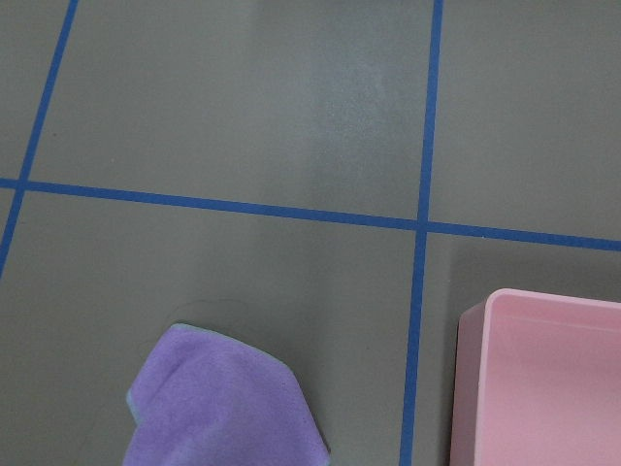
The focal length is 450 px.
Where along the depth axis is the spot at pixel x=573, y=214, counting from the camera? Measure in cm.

Roughly 41.5 centimeters.

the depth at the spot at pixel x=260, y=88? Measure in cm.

The spot at pixel x=260, y=88 sits about 46.0 centimeters away.

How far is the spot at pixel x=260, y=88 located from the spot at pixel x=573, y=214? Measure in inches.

Somewhere around 12.8 inches.

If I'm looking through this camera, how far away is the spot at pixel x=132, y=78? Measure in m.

It's about 0.470 meters away.

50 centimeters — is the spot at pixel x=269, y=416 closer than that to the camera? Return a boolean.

True

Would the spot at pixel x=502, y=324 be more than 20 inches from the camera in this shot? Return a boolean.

False

